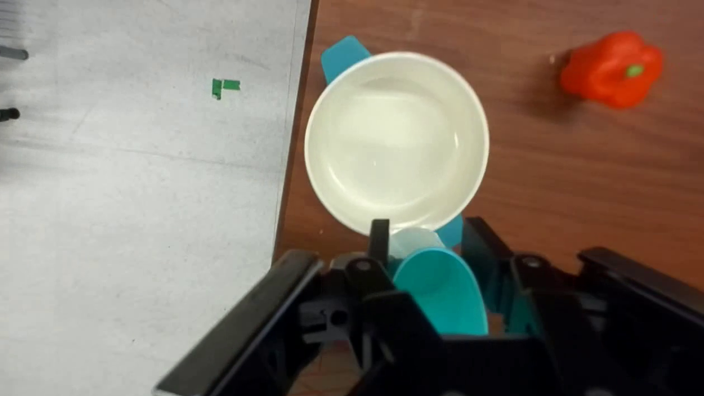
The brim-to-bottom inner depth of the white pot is 5.9 cm.
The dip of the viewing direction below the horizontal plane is 78°.
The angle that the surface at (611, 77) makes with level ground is 26°.
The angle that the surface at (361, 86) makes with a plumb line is 16°.
